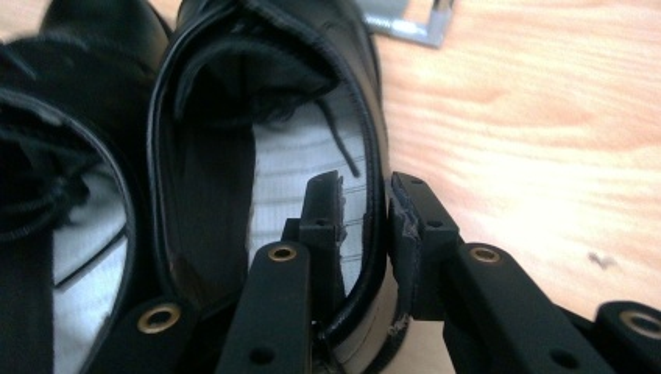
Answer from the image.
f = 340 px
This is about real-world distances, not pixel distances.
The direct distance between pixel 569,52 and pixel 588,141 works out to 7 centimetres.
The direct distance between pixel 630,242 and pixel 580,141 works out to 6 centimetres.
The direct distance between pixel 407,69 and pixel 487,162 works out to 8 centimetres.
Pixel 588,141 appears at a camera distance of 19 centimetres.
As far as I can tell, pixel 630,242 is 17 centimetres from the camera.
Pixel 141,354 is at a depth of 5 centimetres.
